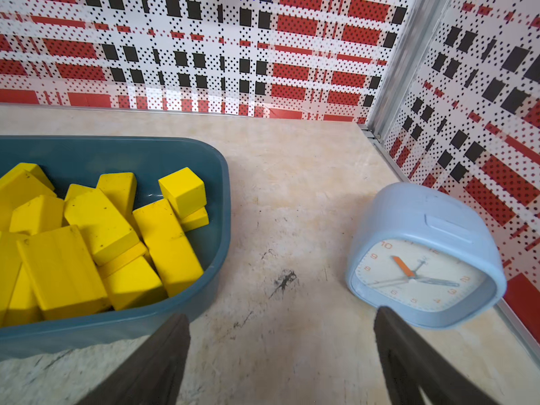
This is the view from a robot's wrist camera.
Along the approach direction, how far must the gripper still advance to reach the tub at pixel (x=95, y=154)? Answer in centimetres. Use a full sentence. The approach-axis offset between the TCP and the tub at pixel (x=95, y=154) is 14.4 cm.
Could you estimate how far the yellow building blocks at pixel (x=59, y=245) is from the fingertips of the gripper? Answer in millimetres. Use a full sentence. The distance separating the yellow building blocks at pixel (x=59, y=245) from the fingertips is 161 mm.
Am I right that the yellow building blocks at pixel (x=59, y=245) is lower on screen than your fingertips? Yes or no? No.
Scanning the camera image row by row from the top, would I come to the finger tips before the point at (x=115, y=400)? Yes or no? Yes.
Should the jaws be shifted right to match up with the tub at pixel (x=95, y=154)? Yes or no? no
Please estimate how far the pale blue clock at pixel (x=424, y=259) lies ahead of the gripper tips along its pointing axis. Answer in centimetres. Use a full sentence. The forward offset of the pale blue clock at pixel (x=424, y=259) from the gripper's fingertips along the gripper's pointing direction is 6.7 cm.
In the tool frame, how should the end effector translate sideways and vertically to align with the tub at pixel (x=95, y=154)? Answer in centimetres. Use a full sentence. To line the gripper up with the tub at pixel (x=95, y=154) in its own frame, it should move 17.6 cm left and 2.8 cm up.
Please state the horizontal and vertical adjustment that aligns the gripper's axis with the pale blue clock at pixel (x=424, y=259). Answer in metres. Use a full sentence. Aligning the claw with the pale blue clock at pixel (x=424, y=259) in the gripper's own frame takes 0.103 m right and 0.022 m down.
